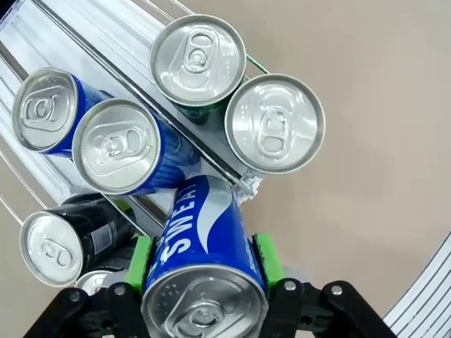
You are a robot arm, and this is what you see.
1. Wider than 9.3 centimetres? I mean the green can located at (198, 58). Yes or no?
no
